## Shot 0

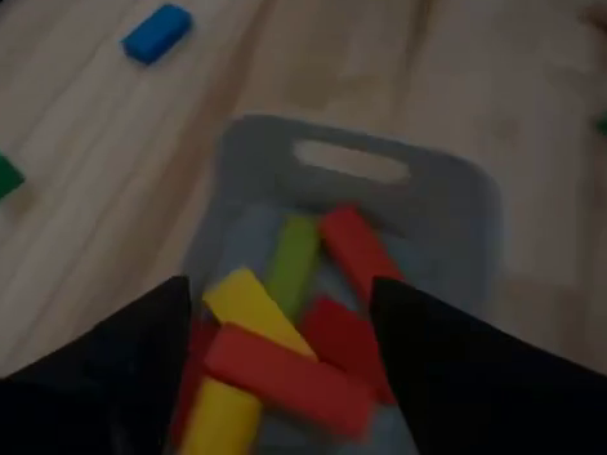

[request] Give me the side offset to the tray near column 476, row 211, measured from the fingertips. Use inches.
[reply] 3.8 in right.
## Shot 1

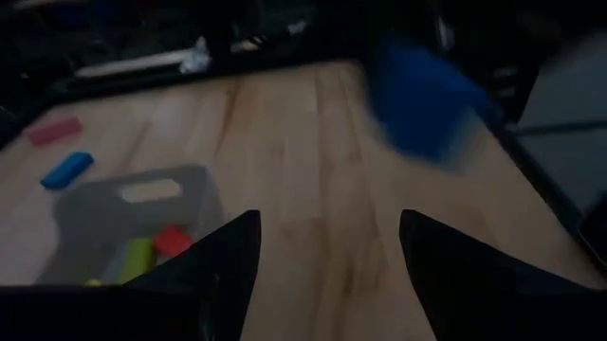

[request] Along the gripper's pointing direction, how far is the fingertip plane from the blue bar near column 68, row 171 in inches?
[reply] That'd be 11.1 in.
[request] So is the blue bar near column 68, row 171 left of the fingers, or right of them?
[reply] For the blue bar near column 68, row 171, it's left.
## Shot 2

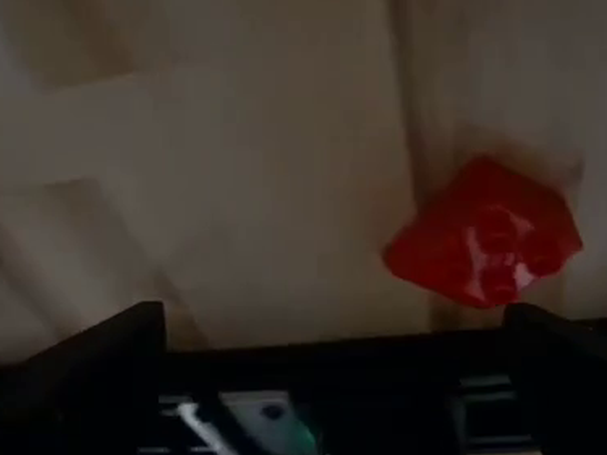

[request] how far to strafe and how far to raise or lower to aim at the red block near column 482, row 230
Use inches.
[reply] You'd go 1.6 in right and 0.4 in up.
